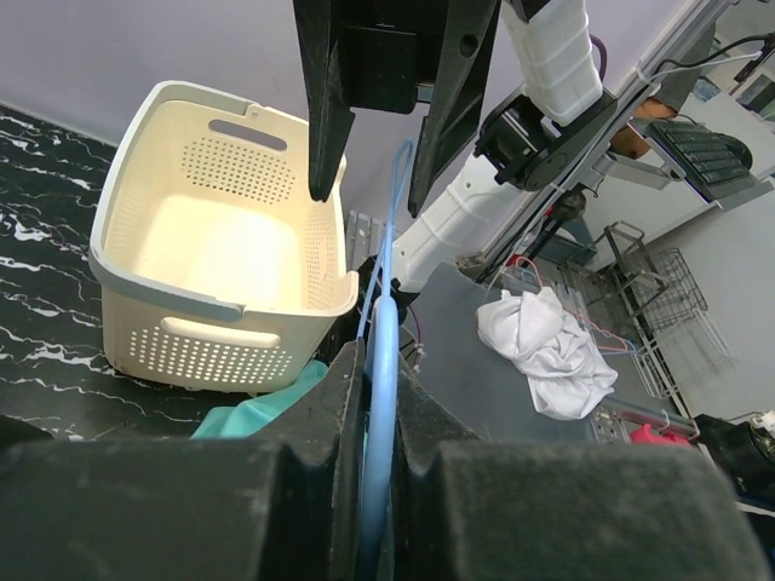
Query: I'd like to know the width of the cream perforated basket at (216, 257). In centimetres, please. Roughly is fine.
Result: About 26 cm across.
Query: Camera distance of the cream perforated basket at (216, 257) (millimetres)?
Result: Roughly 710 mm from the viewpoint.
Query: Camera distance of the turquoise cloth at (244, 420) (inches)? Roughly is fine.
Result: Looks like 19 in.
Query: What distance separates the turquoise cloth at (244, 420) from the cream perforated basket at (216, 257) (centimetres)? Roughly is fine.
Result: ~31 cm
